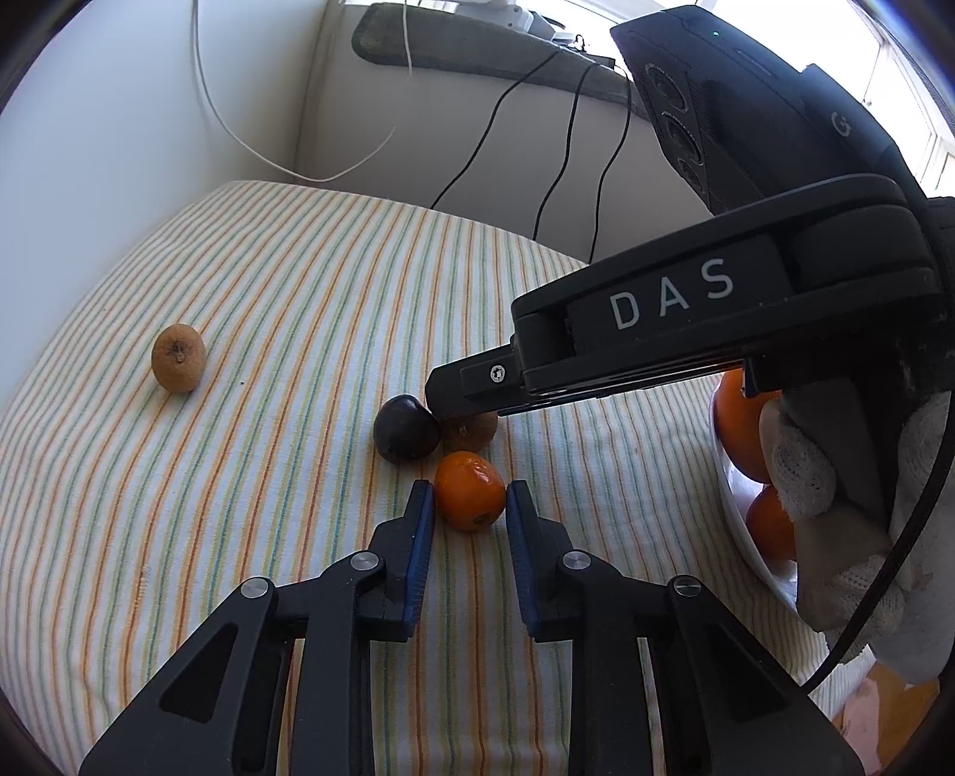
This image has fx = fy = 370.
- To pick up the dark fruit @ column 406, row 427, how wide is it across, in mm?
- 24 mm
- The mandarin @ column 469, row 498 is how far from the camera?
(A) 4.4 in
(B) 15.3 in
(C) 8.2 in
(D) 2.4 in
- (A) 4.4 in
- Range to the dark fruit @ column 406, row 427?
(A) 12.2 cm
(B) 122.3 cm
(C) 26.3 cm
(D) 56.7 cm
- (A) 12.2 cm
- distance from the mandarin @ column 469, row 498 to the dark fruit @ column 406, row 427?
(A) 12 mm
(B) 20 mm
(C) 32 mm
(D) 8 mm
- (C) 32 mm
